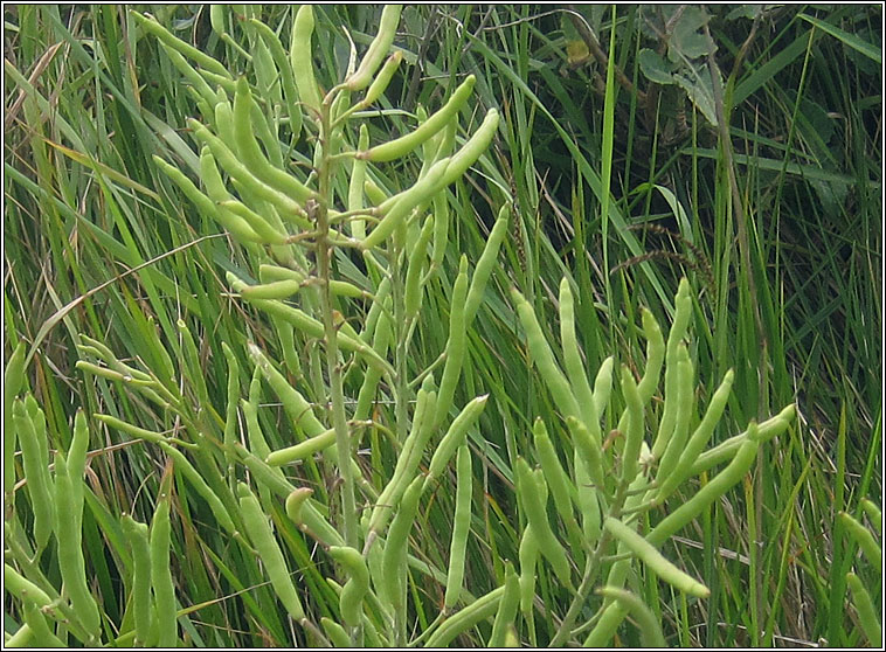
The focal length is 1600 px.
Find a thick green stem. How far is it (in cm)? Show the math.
Location: (331, 330)
Edge pixels: (324, 102), (352, 547)
Apparent size = sqrt((352 - 324)**2 + (547 - 102)**2) = 446 px
Physical size ~ 16.0 cm
Distance = focal length * physical size / apparent size = 1600 * 16.0 / 446 = 57.4 cm
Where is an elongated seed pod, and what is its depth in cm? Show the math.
Location: (71, 549)
Edge pixels: (55, 453), (95, 638)
Apparent size = sqrt((95 - 55)**2 + (638 - 453)**2) = 189 px
Physical size ~ 6.9 cm
Distance = focal length * physical size / apparent size = 1600 * 6.9 / 189 = 58.4 cm
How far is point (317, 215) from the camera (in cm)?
55.2
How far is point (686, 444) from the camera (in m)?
0.555
